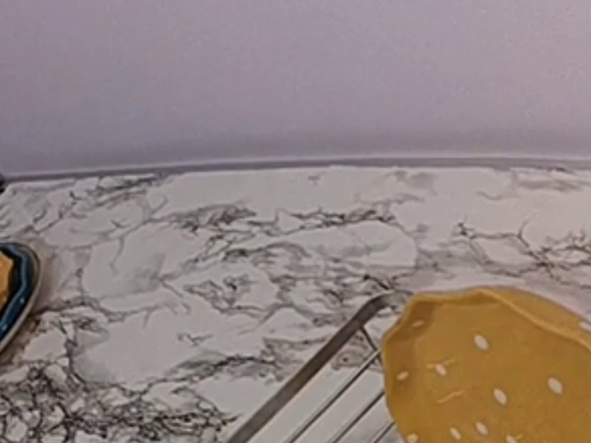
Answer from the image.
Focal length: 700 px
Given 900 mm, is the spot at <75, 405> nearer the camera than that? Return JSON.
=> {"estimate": true}
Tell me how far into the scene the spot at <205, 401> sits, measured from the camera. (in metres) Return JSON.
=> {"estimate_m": 0.537}
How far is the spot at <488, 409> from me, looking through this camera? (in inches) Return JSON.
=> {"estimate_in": 13.2}
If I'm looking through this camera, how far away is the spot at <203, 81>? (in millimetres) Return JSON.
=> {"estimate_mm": 700}
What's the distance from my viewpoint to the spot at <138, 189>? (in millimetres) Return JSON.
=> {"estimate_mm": 788}
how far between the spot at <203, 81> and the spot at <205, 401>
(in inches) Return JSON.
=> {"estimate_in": 13.0}
